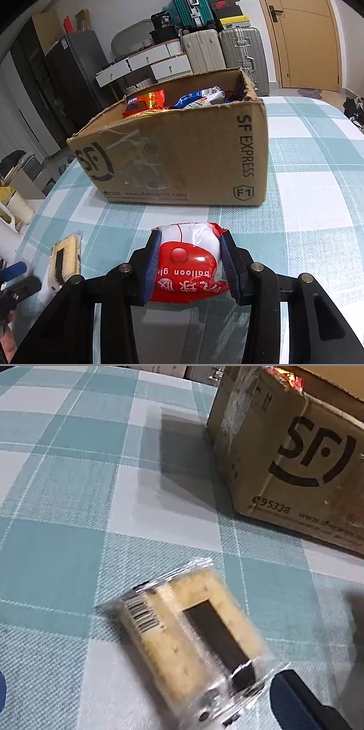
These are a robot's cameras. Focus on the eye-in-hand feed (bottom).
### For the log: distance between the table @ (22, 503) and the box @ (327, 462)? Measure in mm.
208 mm.

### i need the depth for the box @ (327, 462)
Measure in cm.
19.6 cm.

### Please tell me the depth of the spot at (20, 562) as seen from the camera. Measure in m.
0.164 m.

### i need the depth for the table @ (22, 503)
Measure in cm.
19.3 cm.

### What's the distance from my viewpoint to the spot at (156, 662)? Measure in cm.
13.9 cm.

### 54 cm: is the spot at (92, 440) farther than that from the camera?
No.

